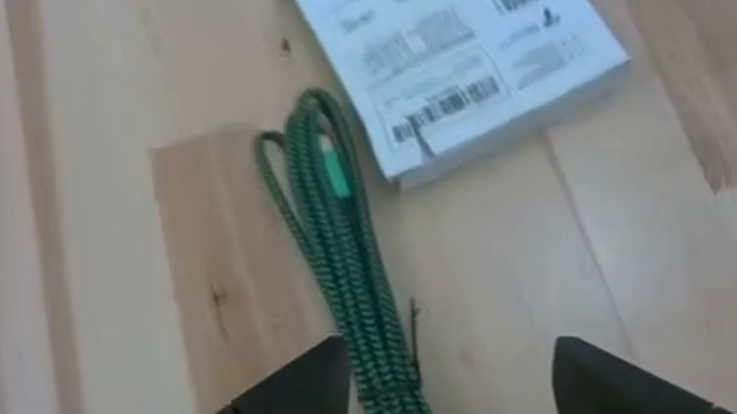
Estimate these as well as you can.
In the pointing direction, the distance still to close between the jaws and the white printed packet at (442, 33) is 100 millimetres.
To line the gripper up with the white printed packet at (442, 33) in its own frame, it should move 3 millimetres to the right and 61 millimetres up.
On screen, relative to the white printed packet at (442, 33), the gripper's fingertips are lower.
